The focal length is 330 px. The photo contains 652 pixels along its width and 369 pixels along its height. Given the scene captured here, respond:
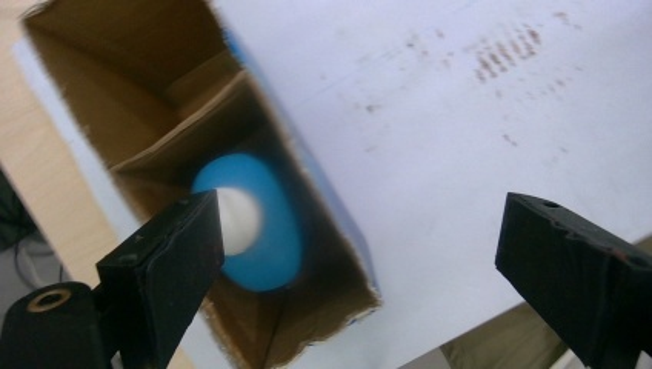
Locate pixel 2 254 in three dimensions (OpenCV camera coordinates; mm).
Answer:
(-1027, 220, 1053)

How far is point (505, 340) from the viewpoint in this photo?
45.5cm

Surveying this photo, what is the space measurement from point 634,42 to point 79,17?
484 millimetres

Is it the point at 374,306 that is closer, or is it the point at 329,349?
the point at 374,306

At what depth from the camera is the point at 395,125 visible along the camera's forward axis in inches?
13.64

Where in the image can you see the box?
(323, 231)

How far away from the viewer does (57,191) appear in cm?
37.9

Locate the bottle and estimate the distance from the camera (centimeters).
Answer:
[265,231], 17.6 centimeters

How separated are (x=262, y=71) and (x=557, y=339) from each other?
52.4cm

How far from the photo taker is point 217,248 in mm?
97

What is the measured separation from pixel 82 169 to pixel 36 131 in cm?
7.4

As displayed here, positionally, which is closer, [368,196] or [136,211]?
[136,211]

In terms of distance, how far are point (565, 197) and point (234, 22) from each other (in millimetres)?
390

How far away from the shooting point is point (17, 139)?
1.235 ft

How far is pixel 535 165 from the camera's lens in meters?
0.344

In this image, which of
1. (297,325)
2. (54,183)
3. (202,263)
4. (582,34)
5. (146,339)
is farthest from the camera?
(54,183)

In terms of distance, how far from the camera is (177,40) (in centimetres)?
28.8

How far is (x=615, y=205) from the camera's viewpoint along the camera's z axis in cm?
34.4

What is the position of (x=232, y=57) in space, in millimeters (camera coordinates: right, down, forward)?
(-97, -132, 345)
